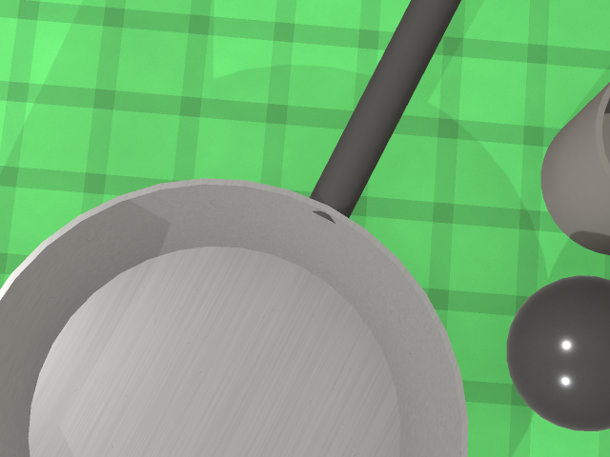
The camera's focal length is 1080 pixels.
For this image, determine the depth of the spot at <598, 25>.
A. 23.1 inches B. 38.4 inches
A
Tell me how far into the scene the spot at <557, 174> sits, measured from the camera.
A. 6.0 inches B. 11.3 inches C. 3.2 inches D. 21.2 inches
D
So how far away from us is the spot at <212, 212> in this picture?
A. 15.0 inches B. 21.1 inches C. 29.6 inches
B
